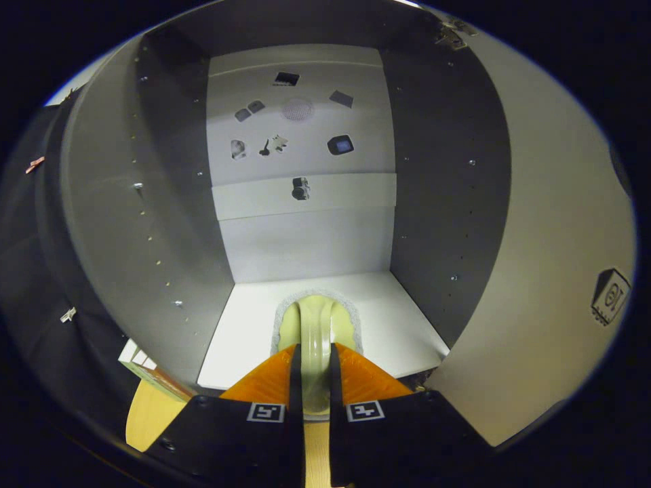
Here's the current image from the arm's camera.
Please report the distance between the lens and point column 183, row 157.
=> Around 250 millimetres.
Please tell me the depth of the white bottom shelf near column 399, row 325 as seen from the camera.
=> Around 315 millimetres.
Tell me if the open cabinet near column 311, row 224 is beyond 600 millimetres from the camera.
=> No.
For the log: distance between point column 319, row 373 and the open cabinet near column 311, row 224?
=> Around 332 millimetres.
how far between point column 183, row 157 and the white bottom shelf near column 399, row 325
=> Around 438 millimetres.
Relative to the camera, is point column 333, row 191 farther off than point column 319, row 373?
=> Yes.
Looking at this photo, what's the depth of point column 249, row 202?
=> Around 383 millimetres.
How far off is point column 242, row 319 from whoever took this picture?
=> Around 337 millimetres.
